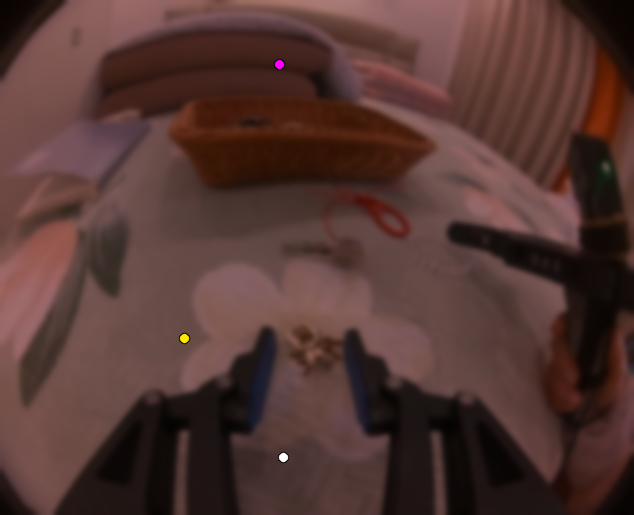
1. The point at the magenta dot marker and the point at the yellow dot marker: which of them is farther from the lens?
the point at the magenta dot marker
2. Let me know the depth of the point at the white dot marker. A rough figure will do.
0.09 metres
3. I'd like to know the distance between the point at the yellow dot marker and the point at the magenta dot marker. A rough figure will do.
0.68 metres
